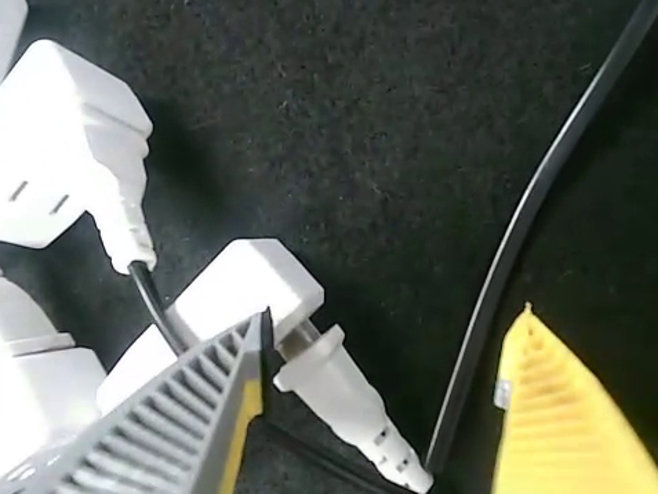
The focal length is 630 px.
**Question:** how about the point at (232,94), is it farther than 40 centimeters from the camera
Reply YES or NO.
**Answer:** NO

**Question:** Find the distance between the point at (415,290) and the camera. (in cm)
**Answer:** Approximately 14.7 centimeters.

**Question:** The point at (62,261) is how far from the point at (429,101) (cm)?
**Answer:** Roughly 10.4 centimeters in a straight line.

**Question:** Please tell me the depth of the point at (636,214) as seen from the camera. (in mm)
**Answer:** It's 140 millimeters away.

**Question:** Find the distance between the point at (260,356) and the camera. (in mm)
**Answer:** Roughly 110 millimeters.

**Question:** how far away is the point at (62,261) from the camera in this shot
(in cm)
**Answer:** 16.5 centimeters or so.

